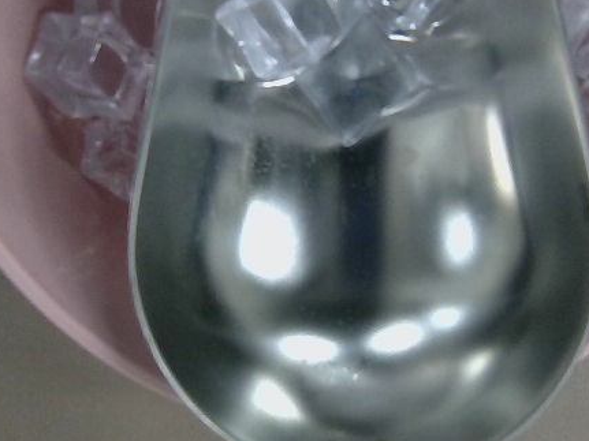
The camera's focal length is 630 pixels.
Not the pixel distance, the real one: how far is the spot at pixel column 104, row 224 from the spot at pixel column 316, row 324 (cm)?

6.1 cm.

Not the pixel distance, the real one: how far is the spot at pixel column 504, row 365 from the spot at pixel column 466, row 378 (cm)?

1.0 cm.

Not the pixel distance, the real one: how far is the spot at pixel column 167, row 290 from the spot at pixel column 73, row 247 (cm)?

2.6 cm.

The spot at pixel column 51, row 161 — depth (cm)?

16.3 cm.

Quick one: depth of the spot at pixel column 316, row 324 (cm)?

15.3 cm.

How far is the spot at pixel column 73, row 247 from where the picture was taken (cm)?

15.3 cm.

